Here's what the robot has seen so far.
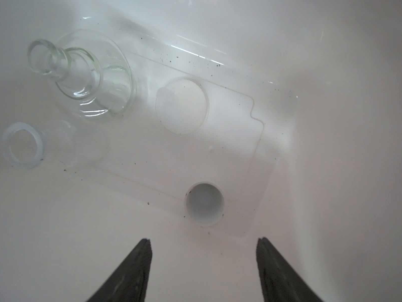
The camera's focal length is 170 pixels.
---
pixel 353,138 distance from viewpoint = 19 centimeters
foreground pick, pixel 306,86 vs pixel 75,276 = pixel 306,86
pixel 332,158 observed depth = 20 centimeters
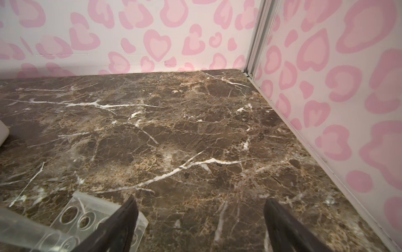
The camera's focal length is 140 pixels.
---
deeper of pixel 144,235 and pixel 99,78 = pixel 99,78
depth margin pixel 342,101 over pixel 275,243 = 17 centimeters
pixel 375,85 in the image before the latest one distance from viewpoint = 19 centimeters
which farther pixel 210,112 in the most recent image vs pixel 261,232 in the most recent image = pixel 210,112 in the most recent image
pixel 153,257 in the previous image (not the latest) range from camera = 22 centimeters
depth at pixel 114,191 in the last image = 18 centimeters
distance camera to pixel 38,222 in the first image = 23 centimeters
